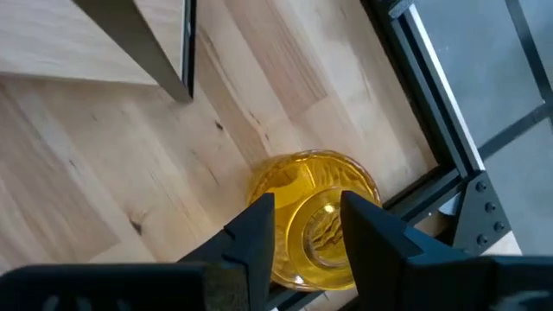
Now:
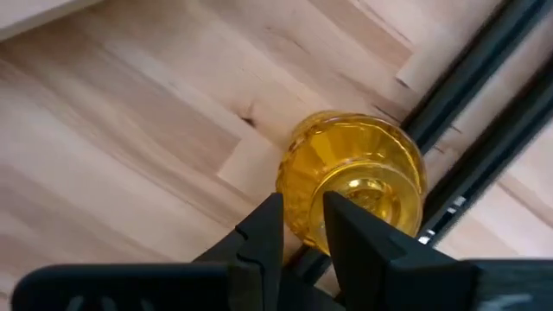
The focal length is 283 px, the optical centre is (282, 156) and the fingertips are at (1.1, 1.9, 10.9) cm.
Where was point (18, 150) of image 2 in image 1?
out of view
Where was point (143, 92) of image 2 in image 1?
[37, 160]
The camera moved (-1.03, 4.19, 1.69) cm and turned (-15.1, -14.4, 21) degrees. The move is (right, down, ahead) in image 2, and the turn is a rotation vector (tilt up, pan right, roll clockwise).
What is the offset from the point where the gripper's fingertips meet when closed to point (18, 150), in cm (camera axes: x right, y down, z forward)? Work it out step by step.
Same point in image 1: out of view, so can't triangulate
Depth ~ 19.3 cm
Right of the camera ~ -18.2 cm
Down from the camera ~ -0.4 cm
From the fingertips = (right, down, depth) - fingertips = (-18.2, -0.4, 19.3) - (1.1, 1.9, 10.9) = (-19.3, -2.3, 8.4) cm
Between the fingers? no
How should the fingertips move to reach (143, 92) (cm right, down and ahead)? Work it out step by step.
Same point in image 1: (37, 160)
Lens distortion: small
With the camera's turn undone = (37, 160) rotated by (15.1, 14.4, -21) degrees = (143, 154)
Shift in y = 154 - 92 = 62 px
Pixels from centre = 154 - 156 = -2 px
Depth = (focal length * move down - pixels from centre * move ahead) / shift = (283 * 4.19 - (-2) * 1.69) / 62 = (1185.77 - (-3.38)) / 62 = 1189.15 / 62 = 19.2 cm
Right of the camera = (x - centre x) * depth / focal length = (143 - 282) * 19.2 / 283 = -9.4 cm
Down from the camera = (y - centre y) * depth / focal length = (92 - 156) * 19.2 / 283 = -4.3 cm
From the fingertips = (right, down, depth) - fingertips = (-9.4, -4.3, 19.2) - (1.1, 1.9, 10.9) = (-10.5, -6.2, 8.3) cm
Between the fingers? no
